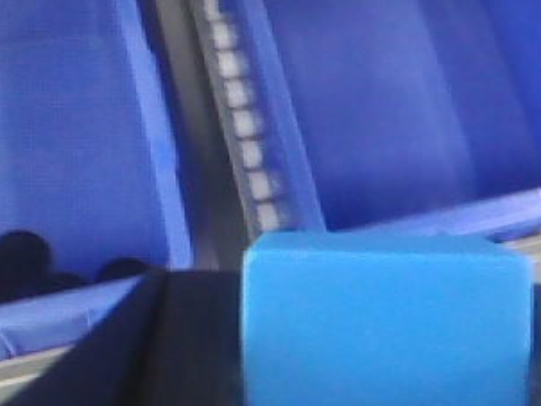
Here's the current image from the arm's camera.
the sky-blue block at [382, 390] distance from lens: 4.2 inches.
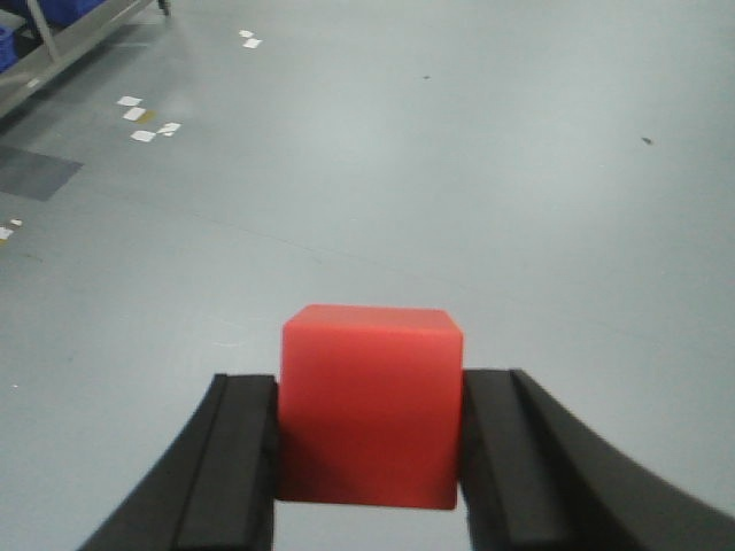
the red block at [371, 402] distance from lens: 4.6 inches.
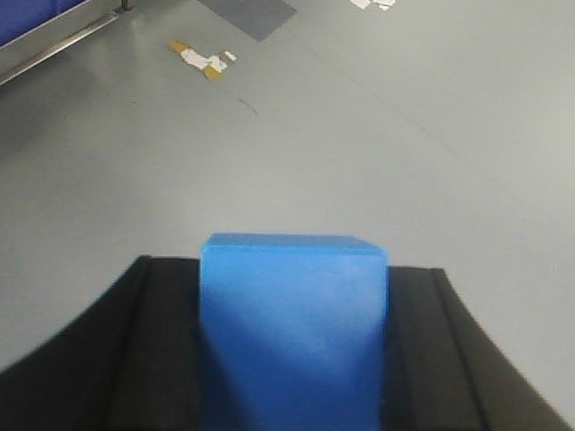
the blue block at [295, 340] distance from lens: 5.1 inches.
